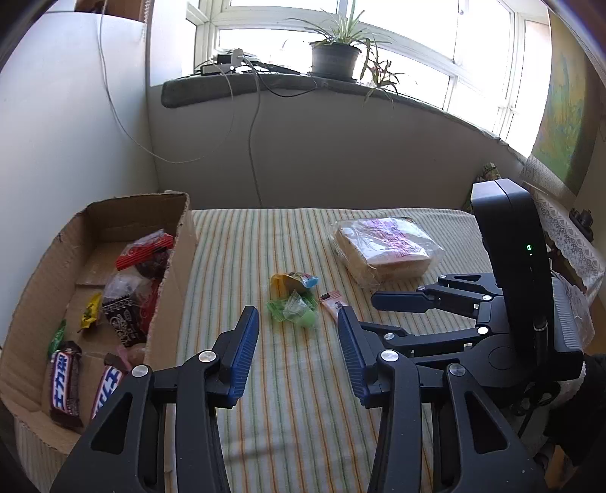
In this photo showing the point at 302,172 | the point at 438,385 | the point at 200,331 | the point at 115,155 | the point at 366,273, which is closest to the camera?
the point at 438,385

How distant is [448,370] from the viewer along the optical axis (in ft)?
0.207

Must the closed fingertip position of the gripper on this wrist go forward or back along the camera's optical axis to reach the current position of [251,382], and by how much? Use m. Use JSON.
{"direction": "forward", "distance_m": 0.026}

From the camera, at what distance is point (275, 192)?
0.676 m

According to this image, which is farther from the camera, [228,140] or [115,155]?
[228,140]

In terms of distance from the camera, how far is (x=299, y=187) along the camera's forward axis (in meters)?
0.677

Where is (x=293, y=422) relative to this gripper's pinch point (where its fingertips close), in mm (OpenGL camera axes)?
(-4, -86, -4)

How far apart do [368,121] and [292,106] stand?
220mm

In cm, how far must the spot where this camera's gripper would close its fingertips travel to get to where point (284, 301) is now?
8.2

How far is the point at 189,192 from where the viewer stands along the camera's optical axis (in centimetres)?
63.5

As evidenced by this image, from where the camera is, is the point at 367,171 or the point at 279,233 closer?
the point at 279,233

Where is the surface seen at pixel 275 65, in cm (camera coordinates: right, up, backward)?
(-9.4, 77.1, -73.3)

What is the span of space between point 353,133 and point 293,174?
0.212 m

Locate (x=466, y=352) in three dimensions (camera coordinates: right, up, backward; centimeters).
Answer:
(8.4, -5.0, -8.6)

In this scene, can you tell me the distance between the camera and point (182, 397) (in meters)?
0.055

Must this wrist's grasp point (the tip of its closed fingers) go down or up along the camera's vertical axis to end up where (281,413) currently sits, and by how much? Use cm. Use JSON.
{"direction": "down", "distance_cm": 8.1}

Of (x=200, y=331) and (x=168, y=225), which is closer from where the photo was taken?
(x=200, y=331)

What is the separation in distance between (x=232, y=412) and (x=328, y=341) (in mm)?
100

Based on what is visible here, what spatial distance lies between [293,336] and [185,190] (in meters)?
0.610

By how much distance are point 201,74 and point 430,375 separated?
30.84 inches

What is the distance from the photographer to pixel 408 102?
53.3 centimetres

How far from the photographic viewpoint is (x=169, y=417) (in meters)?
0.118

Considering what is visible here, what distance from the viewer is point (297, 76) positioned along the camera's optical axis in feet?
1.528

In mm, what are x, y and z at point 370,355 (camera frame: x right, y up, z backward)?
(27, -39, -78)

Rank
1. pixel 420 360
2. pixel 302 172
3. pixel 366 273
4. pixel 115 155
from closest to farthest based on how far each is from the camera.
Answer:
pixel 420 360
pixel 366 273
pixel 115 155
pixel 302 172

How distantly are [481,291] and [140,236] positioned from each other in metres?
0.364

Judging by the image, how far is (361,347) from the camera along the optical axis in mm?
84
